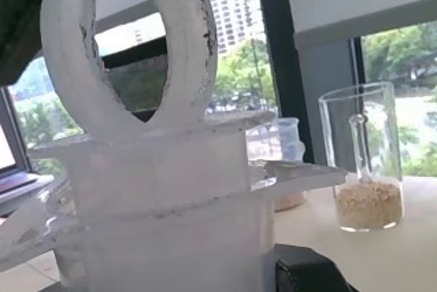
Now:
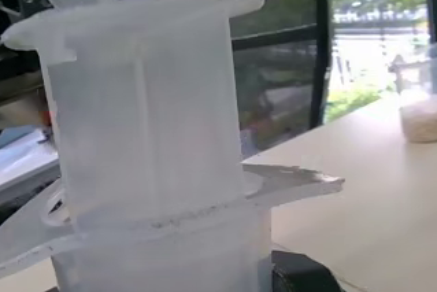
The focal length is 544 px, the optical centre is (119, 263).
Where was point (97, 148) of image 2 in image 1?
moved
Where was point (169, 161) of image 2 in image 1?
moved
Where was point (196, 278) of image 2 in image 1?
moved
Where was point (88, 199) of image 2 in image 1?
moved
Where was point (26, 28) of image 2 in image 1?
moved
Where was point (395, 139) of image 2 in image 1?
hidden
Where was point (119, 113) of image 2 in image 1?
moved
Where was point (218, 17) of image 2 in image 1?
moved
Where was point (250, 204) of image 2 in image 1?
moved
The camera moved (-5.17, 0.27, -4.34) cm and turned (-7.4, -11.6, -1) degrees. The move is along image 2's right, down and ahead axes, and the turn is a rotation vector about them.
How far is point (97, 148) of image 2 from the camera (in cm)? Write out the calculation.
Same point in image 1: it moved, so can't triangulate
Depth ~ 7.6 cm
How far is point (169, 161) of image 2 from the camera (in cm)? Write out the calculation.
Same point in image 1: it moved, so can't triangulate
Depth ~ 7.4 cm
